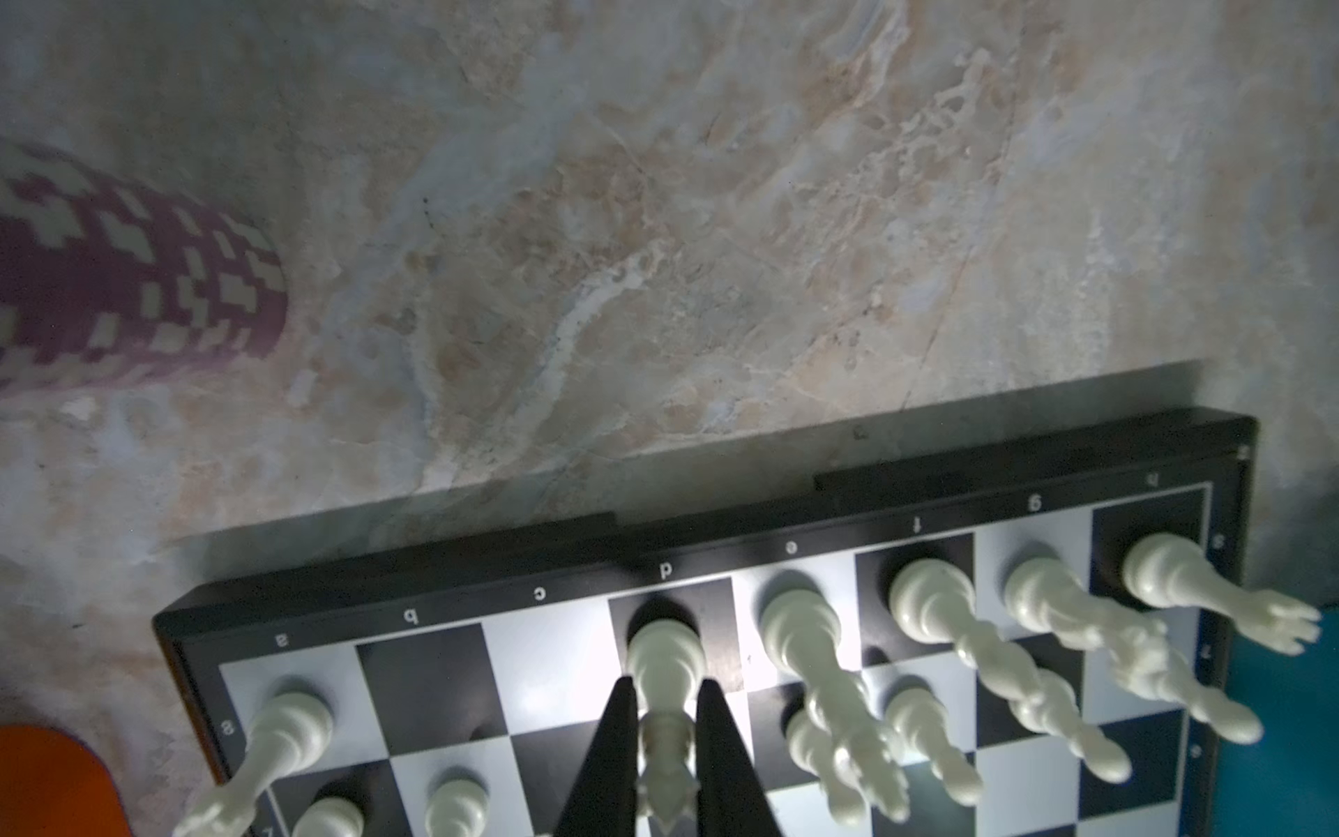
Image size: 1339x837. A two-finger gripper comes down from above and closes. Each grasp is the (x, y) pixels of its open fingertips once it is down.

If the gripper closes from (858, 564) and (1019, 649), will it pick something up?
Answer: Yes

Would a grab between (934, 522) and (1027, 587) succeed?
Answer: No

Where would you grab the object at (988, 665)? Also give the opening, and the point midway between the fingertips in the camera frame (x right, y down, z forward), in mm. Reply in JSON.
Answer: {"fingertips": [[917, 661], [970, 548]], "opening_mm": 29, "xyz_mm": [69, 39, 114]}

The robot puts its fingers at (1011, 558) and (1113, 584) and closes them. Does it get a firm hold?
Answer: Yes

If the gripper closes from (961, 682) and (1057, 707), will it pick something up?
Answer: No

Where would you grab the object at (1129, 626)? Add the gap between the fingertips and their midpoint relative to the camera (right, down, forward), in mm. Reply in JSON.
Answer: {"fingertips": [[1002, 640], [1107, 547]], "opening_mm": 33, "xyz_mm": [98, 38, 116]}

